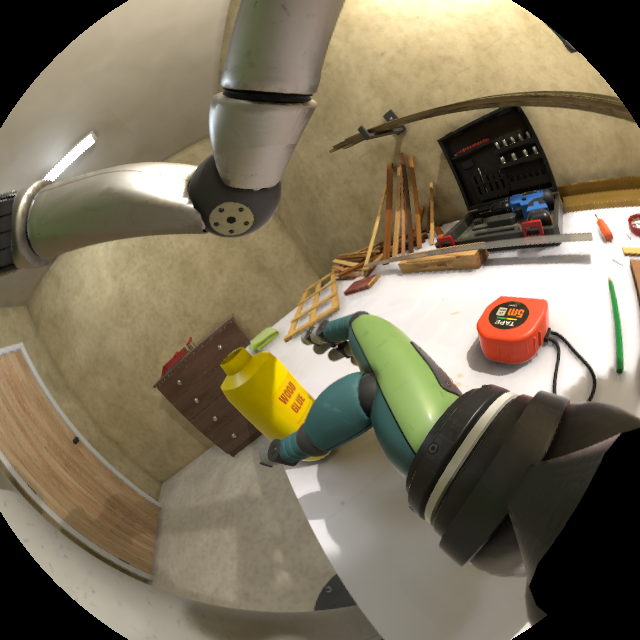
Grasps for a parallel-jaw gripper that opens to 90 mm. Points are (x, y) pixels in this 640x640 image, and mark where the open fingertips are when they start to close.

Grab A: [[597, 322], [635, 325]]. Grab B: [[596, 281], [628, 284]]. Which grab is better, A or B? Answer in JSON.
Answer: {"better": "A", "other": "off_balance"}

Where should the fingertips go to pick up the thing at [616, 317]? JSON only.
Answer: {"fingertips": [[605, 317], [626, 319]]}

